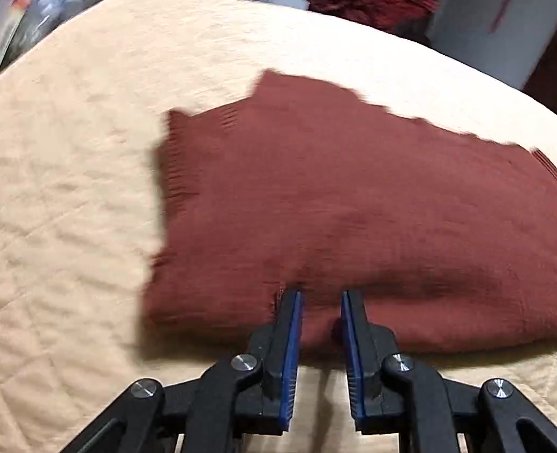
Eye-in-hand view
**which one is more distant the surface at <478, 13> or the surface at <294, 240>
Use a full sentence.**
Of the surface at <478, 13> and the surface at <294, 240>, the one farther from the camera is the surface at <478, 13>.

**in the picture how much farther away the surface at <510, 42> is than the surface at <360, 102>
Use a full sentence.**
From the camera, the surface at <510, 42> is more distant than the surface at <360, 102> by 1.444 m.

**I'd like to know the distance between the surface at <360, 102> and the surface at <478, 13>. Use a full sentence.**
A string stretched from the surface at <360, 102> to the surface at <478, 13> would measure 2.879 m.

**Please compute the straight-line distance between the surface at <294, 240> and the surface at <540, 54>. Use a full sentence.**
The surface at <540, 54> lies at a distance from the surface at <294, 240> of about 2.491 m.

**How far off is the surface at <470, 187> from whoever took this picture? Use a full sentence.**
Looking through the camera, the surface at <470, 187> is about 0.186 m away.

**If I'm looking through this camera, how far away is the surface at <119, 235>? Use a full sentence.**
In this image, the depth of the surface at <119, 235> is roughly 0.143 m.

